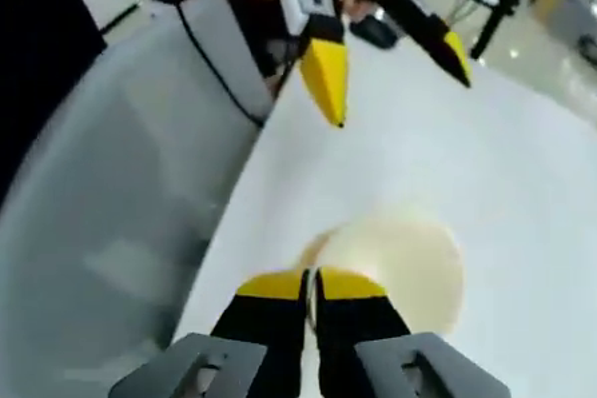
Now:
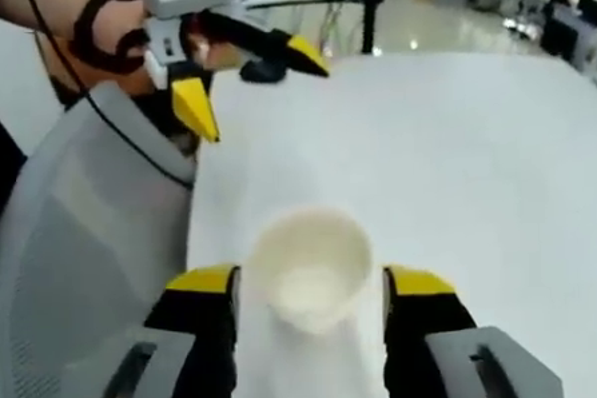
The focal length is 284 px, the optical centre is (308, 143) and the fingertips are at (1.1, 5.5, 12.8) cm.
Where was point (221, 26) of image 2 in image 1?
out of view
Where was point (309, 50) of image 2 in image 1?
[460, 52]
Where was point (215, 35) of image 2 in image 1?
out of view
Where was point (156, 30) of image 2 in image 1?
out of view
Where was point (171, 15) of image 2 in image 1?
out of view
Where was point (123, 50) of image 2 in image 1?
out of view
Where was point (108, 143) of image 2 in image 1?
[190, 60]
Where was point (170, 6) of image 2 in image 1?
out of view
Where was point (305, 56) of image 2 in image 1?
[456, 58]
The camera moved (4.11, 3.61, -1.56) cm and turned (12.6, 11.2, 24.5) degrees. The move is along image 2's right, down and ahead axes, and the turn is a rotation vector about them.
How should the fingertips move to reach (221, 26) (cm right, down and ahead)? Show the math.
Same point in image 1: out of view, so can't triangulate
Depth by eye ≈ 24.5 cm
Right of the camera ≈ -8.4 cm
Down from the camera ≈ -11.2 cm
Offset = (right, down, depth) - fingertips = (-8.4, -11.2, 24.5) - (1.1, 5.5, 12.8) = (-9.5, -16.7, 11.7) cm
Between the fingers? no
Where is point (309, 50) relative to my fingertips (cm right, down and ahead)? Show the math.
Same point in image 1: (460, 52)
Lens distortion: too large to triangulate
Depth by eye ≈ 25.5 cm
Right of the camera ≈ 0.0 cm
Down from the camera ≈ -8.7 cm
Offset = (right, down, depth) - fingertips = (0.0, -8.7, 25.5) - (1.1, 5.5, 12.8) = (-1.1, -14.2, 12.7) cm
Between the fingers? no
